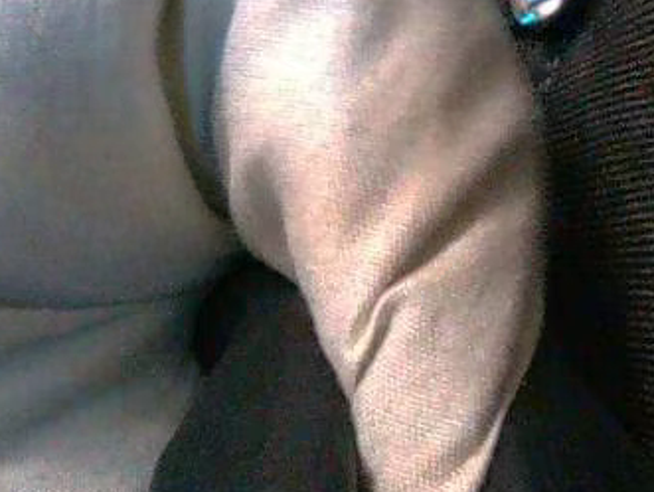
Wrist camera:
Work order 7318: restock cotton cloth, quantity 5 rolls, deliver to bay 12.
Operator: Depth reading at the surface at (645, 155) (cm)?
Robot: Depth: 7.6 centimeters.
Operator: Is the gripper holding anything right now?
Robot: I can't tell, because no gripper fingers can be clearly made out in this close view.
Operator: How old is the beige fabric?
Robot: I can't tell its age from the photo.
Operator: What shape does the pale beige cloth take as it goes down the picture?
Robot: It narrows toward the bottom, with diagonal folds across it.
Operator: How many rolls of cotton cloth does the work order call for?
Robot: 5 rolls
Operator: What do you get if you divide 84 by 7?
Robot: Dividing 84 by 7 gives 12.
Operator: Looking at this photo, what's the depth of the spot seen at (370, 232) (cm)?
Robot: It's about 6.2 centimeters away.
